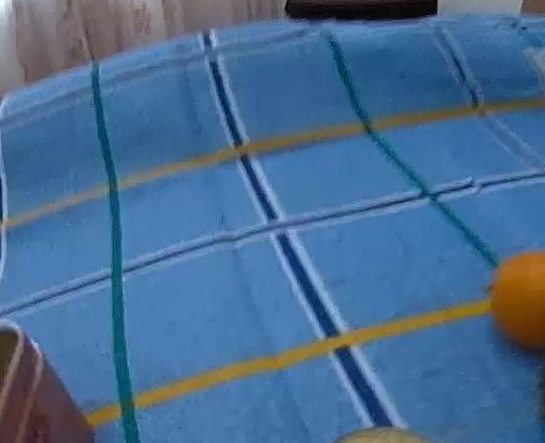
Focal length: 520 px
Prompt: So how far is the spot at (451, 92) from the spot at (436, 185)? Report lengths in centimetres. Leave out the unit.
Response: 9.9

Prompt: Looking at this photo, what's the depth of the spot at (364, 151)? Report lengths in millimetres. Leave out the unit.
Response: 291

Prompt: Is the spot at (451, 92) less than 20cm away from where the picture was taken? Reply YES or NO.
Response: NO

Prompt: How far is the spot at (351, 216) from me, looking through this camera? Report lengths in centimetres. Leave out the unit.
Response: 23.9

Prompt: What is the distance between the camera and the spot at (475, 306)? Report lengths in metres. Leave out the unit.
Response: 0.180

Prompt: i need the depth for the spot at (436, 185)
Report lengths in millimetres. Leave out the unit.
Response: 254

